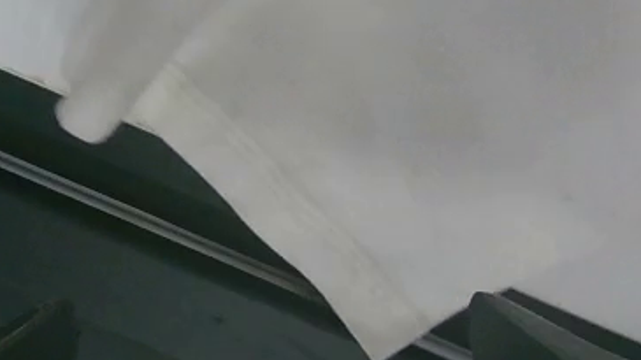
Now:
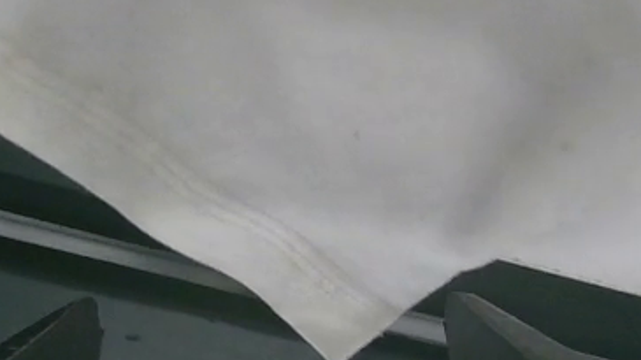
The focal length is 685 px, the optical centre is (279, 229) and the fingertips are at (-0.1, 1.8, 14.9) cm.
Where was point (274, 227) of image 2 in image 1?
[345, 238]
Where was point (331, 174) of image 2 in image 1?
[392, 199]
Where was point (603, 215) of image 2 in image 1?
[595, 257]
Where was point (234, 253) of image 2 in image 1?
[312, 256]
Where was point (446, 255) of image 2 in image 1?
[471, 276]
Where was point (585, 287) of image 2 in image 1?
[584, 323]
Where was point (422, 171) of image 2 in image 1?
[459, 203]
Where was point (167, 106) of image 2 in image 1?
[285, 132]
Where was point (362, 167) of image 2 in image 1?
[417, 196]
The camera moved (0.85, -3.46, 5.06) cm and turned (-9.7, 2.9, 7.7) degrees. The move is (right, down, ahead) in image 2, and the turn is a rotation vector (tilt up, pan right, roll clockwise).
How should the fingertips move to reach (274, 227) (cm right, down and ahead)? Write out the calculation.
In image 1: (345, 238)
Lens distortion: small
Without the rotation = (345, 238) rotated by (9.7, -2.9, -7.7) degrees = (304, 115)
Parallax in y = 115 - 227 = -112 px
Pixels from centre = 115 - 229 = -114 px
Depth = (focal length × move down - pixels from centre × move ahead) / parallax = (685 × (-3.46) - (-114) × 5.06) / (-112) = (-2370.1 - (-576.84)) / (-112) = -1793.26 / (-112) = 16.0 cm
Right of the camera = (x - centre x) × depth / focal length = (274 - 279) × 16.0 / 685 = -0.1 cm
Down from the camera = (y - centre y) × depth / focal length = (227 - 229) × 16.0 / 685 = 0.0 cm
Offset = (right, down, depth) - fingertips = (-0.1, 0.0, 16.0) - (-0.1, 1.8, 14.9) = (0.0, -1.8, 1.1) cm
Between the fingers? no
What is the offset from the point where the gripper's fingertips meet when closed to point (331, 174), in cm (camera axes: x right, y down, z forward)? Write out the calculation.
In image 1: (392, 199)
Lens distortion: small
Without the rotation = (392, 199) rotated by (9.7, -2.9, -7.7) degrees = (346, 69)
Parallax in y = 69 - 174 = -105 px
Pixels from centre = 69 - 229 = -160 px
Depth = (focal length × move down - pixels from centre × move ahead) / parallax = (685 × (-3.46) - (-160) × 5.06) / (-105) = (-2370.1 - (-809.6)) / (-105) = -1560.5 / (-105) = 14.9 cm
Right of the camera = (x - centre x) × depth / focal length = (331 - 279) × 14.9 / 685 = 1.1 cm
Down from the camera = (y - centre y) × depth / focal length = (174 - 229) × 14.9 / 685 = -1.2 cm
Offset = (right, down, depth) - fingertips = (1.1, -1.2, 14.9) - (-0.1, 1.8, 14.9) = (1.2, -3.0, 0.0) cm
Between the fingers? no
